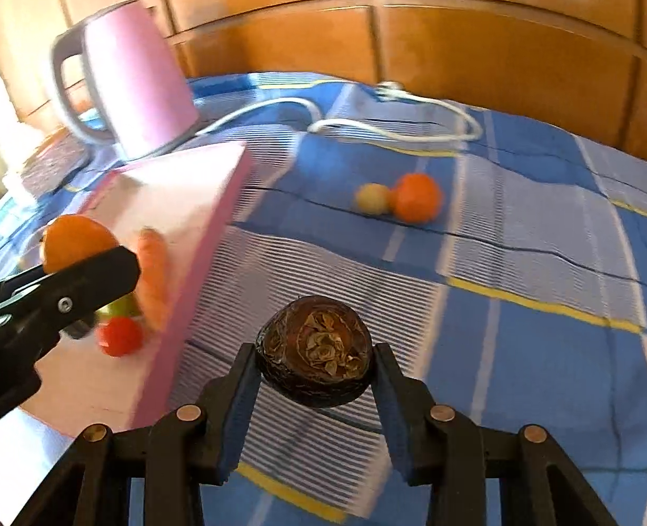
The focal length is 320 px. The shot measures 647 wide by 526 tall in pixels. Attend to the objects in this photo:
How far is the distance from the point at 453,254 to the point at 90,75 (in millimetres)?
464

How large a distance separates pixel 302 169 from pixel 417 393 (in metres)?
0.257

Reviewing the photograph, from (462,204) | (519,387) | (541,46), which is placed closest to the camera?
(519,387)

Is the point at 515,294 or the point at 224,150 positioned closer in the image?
the point at 515,294

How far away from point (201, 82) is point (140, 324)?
1.593 feet

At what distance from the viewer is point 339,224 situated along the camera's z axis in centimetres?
24.7

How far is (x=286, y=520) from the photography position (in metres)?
0.112

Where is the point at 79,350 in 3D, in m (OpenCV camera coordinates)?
(-0.182, 0.066, 0.185)

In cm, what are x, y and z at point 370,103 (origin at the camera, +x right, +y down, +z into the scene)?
(6.4, -21.4, 39.7)

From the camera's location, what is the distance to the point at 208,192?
29.4 centimetres

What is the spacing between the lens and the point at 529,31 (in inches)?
10.60

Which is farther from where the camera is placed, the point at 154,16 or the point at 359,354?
the point at 154,16

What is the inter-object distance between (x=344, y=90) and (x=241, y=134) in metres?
0.161

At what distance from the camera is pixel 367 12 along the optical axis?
344 mm

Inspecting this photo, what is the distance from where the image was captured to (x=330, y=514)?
112 mm

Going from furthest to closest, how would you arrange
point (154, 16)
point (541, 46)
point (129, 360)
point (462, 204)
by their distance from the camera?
point (154, 16), point (541, 46), point (462, 204), point (129, 360)

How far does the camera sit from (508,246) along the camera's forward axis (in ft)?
0.692

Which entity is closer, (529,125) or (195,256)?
(195,256)

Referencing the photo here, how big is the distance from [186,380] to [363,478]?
0.112 metres

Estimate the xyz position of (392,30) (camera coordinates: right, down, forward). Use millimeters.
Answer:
(98, -318, 352)

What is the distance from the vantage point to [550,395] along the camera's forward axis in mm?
134

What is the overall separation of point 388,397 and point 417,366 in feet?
0.260

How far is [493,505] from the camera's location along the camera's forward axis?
103 mm
